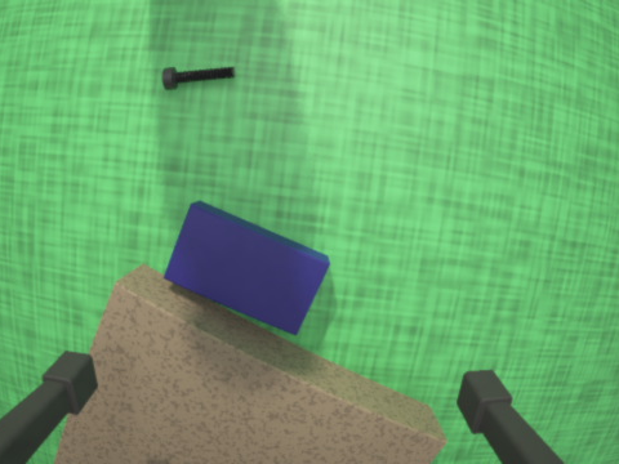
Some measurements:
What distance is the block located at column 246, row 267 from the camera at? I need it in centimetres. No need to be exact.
16cm
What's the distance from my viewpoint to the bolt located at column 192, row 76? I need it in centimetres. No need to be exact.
15cm
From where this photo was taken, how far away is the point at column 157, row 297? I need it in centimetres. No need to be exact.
15cm
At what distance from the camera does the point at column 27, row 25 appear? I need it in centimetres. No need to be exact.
15cm
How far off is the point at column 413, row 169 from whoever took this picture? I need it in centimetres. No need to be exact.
17cm
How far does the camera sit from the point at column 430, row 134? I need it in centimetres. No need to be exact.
17cm
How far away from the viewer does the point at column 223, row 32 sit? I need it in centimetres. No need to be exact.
16cm
